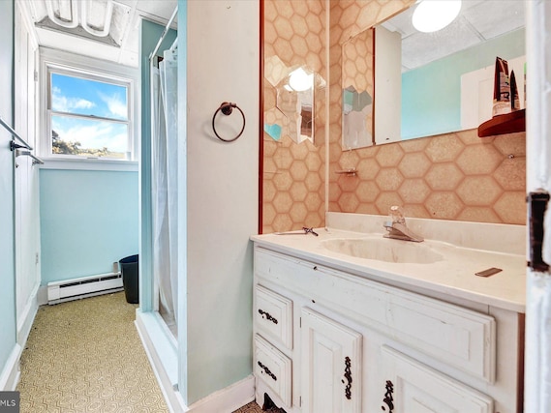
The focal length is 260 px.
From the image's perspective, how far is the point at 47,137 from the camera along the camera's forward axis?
2.36m

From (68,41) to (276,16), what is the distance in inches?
81.5

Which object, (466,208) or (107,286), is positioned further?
(107,286)

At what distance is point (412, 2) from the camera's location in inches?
48.4

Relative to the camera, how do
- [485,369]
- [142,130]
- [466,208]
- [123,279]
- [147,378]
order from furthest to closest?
[123,279] → [142,130] → [147,378] → [466,208] → [485,369]

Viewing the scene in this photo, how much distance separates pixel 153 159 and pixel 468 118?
1.81 m

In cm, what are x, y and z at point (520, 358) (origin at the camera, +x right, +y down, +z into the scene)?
(48, 30, 54)

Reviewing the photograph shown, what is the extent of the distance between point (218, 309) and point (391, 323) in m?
0.76

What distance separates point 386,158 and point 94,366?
2.00m

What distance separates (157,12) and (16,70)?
38.4 inches

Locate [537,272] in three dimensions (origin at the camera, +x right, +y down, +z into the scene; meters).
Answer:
(0.25, 0.06, 0.26)

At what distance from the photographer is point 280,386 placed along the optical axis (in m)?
1.11

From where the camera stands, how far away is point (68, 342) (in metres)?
1.70

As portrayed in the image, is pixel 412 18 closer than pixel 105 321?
Yes

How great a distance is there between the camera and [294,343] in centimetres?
105

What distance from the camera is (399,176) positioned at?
129 centimetres

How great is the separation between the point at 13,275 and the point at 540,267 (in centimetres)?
207

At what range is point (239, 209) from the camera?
1239 mm

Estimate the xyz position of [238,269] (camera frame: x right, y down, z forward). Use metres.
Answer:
(-0.18, 0.30, 1.25)

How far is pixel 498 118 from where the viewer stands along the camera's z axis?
0.89 meters

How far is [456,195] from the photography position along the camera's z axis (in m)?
1.11

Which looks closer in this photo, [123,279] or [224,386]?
[224,386]

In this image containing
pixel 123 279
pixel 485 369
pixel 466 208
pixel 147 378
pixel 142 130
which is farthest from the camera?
pixel 123 279
